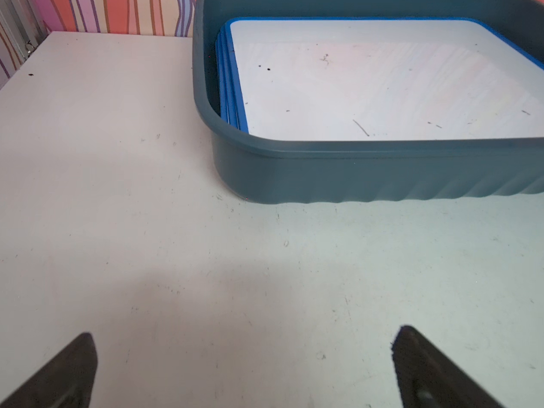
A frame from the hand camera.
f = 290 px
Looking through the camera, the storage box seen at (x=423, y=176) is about 19.4 centimetres away.
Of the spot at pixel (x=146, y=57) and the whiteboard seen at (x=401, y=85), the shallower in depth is the whiteboard seen at (x=401, y=85).
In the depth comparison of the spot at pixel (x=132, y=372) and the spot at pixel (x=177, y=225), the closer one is the spot at pixel (x=132, y=372).
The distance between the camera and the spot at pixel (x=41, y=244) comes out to 16.9 centimetres.
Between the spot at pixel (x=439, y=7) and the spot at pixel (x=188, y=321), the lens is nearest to the spot at pixel (x=188, y=321).
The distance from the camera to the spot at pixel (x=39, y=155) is 20.9 centimetres.
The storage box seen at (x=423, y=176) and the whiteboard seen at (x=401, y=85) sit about 10.4 centimetres from each other.
